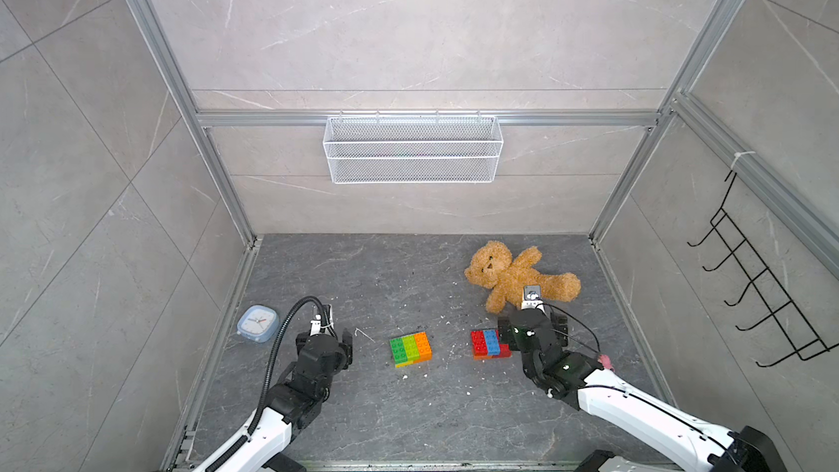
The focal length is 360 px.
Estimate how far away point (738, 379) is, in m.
0.747
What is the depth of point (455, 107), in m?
0.929
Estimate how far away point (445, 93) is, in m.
0.900
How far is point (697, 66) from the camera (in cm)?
83.2
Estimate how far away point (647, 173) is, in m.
1.041
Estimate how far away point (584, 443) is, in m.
0.823
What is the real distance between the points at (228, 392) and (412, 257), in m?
0.636
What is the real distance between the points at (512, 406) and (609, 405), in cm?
36.9
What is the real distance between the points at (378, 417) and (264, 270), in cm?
58.6
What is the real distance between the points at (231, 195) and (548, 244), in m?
1.019
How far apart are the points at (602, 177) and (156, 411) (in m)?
1.310
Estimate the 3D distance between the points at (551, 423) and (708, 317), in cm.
43.1
